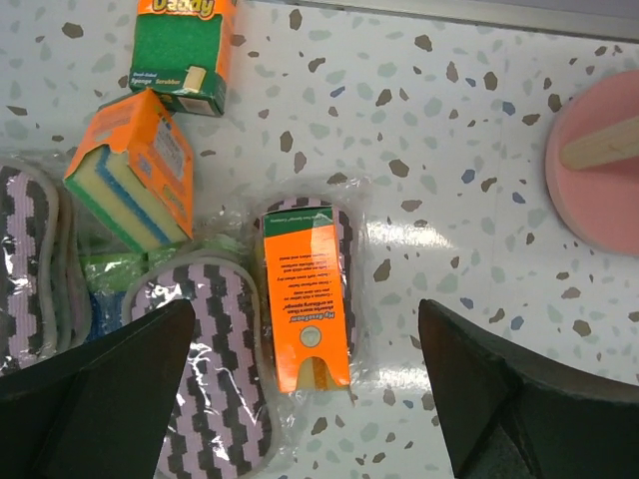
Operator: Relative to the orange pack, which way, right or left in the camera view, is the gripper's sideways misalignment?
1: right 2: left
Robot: 1
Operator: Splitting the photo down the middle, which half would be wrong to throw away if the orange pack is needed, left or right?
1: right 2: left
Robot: 2
